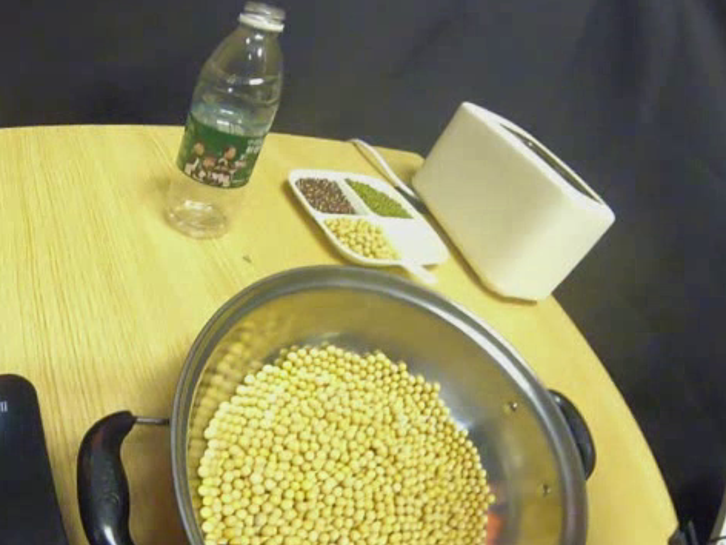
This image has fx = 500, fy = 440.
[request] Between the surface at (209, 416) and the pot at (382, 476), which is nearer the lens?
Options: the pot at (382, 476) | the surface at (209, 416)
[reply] the surface at (209, 416)
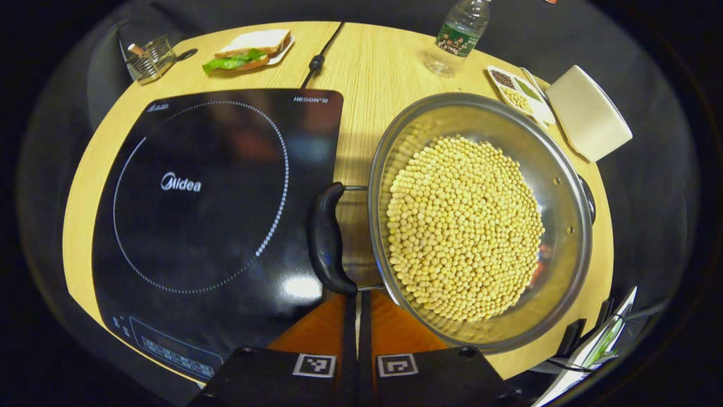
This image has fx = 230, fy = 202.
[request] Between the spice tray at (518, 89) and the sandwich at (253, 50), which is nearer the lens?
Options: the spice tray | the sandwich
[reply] the sandwich
